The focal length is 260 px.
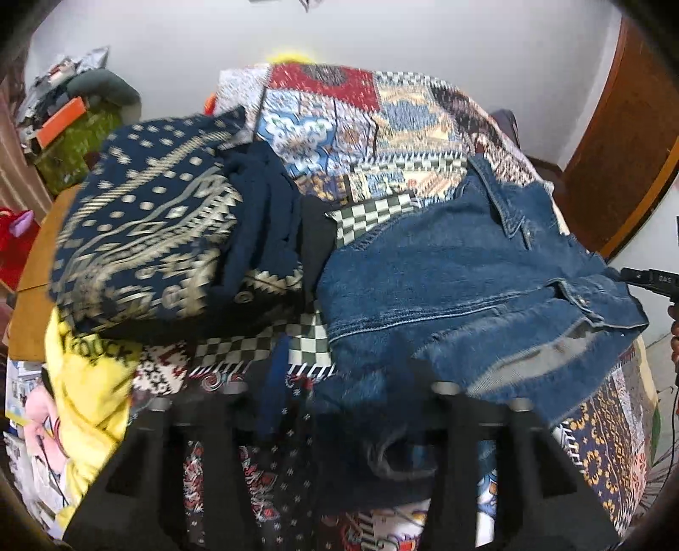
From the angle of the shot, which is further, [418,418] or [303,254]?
[303,254]

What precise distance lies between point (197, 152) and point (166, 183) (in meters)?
0.042

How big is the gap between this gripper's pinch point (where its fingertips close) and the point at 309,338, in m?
0.121

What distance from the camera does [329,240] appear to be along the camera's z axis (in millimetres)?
243

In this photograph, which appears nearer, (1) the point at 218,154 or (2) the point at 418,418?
(2) the point at 418,418

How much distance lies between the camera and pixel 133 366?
18.6cm

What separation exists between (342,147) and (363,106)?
0.478 ft

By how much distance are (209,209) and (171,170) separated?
0.203 ft

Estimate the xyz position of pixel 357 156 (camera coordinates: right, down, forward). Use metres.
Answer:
(0.031, -0.201, 0.416)

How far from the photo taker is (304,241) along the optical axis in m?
0.230

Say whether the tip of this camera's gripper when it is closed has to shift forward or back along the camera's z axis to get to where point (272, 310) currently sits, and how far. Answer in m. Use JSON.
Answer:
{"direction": "forward", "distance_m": 0.055}

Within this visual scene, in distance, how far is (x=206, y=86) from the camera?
3.000ft

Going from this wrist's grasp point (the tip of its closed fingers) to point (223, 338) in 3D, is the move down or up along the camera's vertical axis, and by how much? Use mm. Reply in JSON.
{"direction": "down", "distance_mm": 30}

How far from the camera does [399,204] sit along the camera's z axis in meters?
0.293

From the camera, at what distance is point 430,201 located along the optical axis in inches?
11.17

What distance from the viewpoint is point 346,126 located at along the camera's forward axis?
400mm

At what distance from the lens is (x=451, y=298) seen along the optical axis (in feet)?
0.692

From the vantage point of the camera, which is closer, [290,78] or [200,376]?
[200,376]

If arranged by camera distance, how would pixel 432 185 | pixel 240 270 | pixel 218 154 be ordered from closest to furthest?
pixel 240 270 < pixel 218 154 < pixel 432 185

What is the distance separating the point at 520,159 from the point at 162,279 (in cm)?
66.5

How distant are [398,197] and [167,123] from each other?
278 millimetres

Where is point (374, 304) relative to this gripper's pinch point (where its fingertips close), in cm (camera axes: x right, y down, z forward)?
(2.9, -0.8, 8.5)

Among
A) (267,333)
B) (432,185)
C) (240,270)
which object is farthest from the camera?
(432,185)

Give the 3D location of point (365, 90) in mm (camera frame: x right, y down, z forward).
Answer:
(58, -409, 477)

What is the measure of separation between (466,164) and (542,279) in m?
0.248

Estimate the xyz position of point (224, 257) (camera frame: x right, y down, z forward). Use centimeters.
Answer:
(-6.6, -0.9, 14.0)

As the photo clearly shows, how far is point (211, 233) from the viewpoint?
0.153 metres
